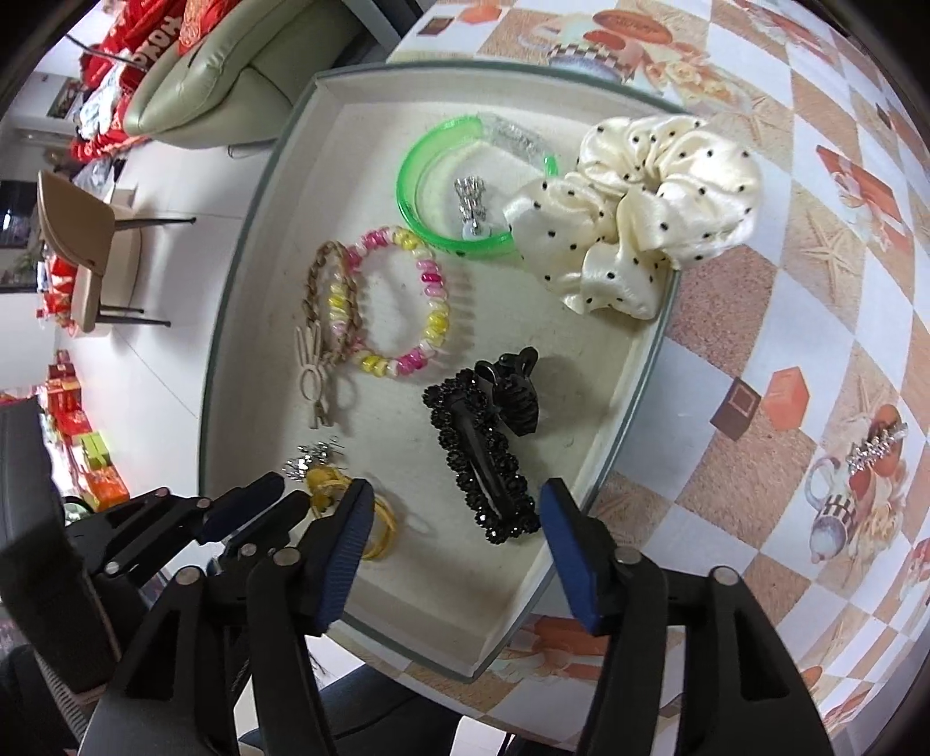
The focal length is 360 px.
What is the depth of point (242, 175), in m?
0.93
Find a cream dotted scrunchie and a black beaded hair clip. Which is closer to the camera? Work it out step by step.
Cream dotted scrunchie: at (650, 213), depth ≈ 8.8 cm
Black beaded hair clip: at (463, 416), depth ≈ 15.5 cm
Compare the depths: 8.8 < 15.5
Closer to the camera: cream dotted scrunchie
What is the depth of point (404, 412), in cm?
17.2
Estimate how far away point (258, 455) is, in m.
0.21
